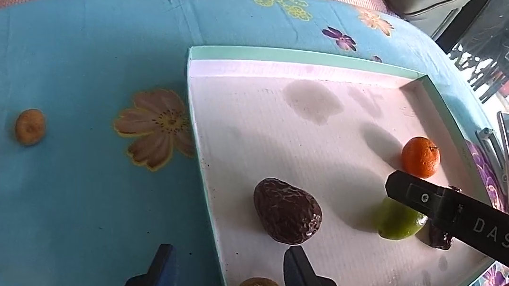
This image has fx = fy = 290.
Explaining to a person looking back at the camera: is the small tan round fruit at (32,122) on their left or right relative to the smooth green round fruit at (398,222)?
(A) left (B) right
B
Poking the small tan round fruit at (32,122) so it moves toward the image's vertical centre line: right or left side?
(A) left (B) right
A
